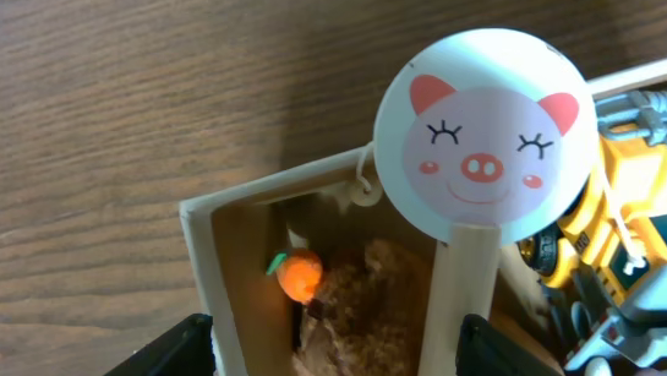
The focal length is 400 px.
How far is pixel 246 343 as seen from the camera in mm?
115

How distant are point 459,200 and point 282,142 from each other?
0.422 feet

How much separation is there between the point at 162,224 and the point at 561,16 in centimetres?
23.1

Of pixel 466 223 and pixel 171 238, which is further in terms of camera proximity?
pixel 171 238

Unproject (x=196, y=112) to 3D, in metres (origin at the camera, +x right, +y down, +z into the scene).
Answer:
(-0.075, -0.041, 0.216)

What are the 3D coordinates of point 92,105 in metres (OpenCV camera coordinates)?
(-0.137, -0.046, 0.223)

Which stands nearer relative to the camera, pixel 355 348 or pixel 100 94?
pixel 355 348

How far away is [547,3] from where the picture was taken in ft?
0.641

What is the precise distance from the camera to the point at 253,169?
212mm

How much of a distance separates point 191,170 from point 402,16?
0.450ft

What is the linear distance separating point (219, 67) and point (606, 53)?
194 mm

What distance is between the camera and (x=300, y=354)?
0.149 metres

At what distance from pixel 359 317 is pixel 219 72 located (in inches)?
5.89

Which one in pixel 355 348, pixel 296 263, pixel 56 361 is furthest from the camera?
pixel 56 361

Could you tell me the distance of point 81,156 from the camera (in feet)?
0.733

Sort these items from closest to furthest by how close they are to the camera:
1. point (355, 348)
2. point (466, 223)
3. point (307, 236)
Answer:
point (466, 223), point (355, 348), point (307, 236)

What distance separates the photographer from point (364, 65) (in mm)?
205

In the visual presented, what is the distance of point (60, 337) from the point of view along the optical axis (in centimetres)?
22.4

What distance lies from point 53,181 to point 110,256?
0.183ft

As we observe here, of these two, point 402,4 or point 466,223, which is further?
point 402,4

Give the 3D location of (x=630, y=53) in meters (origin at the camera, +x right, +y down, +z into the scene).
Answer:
(0.142, -0.064, 0.191)

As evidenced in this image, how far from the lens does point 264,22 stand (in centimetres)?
21.2

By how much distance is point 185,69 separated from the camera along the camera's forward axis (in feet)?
0.711
